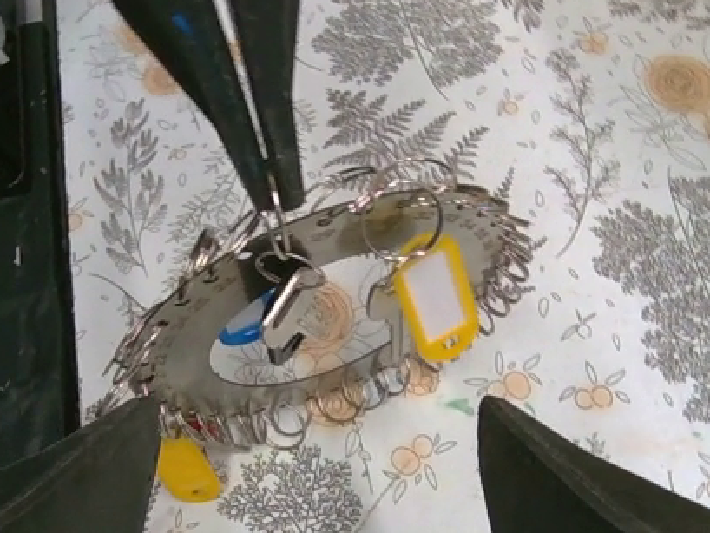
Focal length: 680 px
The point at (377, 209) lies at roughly 7 inches from the camera.
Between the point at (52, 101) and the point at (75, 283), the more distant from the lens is the point at (52, 101).
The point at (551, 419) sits 12 inches from the camera.
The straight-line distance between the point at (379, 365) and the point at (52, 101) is 10 inches.
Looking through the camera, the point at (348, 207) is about 7 inches away.
